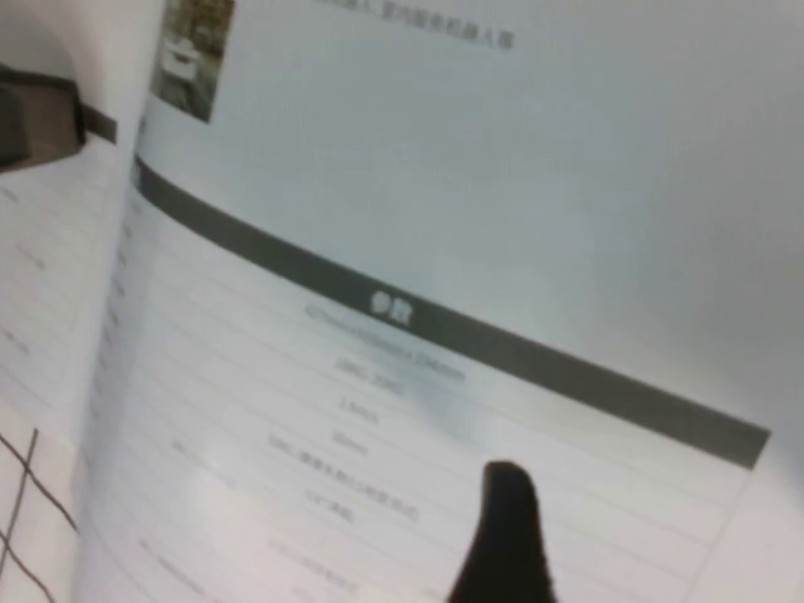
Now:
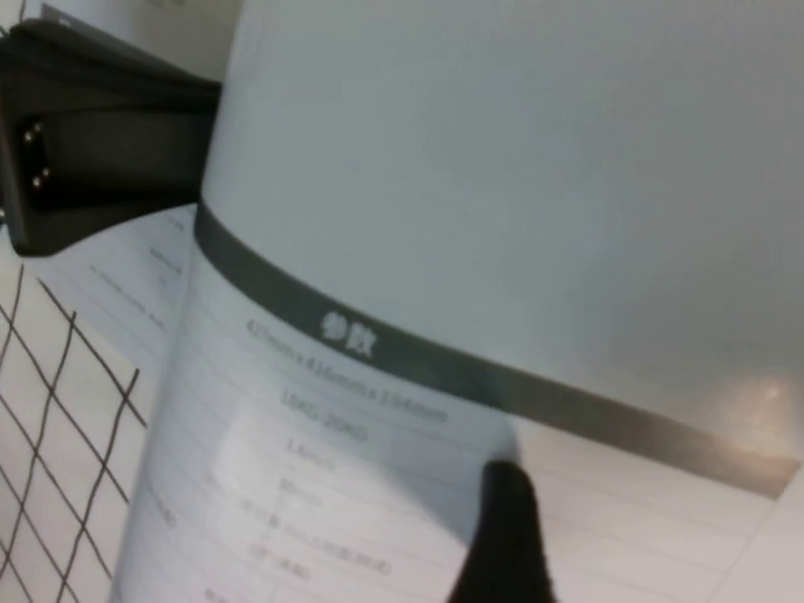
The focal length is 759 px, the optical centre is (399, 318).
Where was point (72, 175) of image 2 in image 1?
out of view
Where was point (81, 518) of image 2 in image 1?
out of view
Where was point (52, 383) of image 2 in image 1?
out of view
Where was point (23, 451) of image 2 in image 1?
out of view
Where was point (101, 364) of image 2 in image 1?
out of view
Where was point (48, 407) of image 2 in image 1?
out of view
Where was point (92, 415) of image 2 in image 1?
out of view
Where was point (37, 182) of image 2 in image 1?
out of view
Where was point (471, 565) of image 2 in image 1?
on the gripper
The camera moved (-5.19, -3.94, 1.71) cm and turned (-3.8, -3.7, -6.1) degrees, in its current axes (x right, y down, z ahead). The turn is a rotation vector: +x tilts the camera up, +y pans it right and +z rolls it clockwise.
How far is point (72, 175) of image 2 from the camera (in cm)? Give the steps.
Match in image 1: out of view, so can't triangulate
Depth ~ 20.9 cm
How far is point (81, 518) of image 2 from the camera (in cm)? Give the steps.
Match in image 1: out of view, so can't triangulate
Depth ~ 35.6 cm
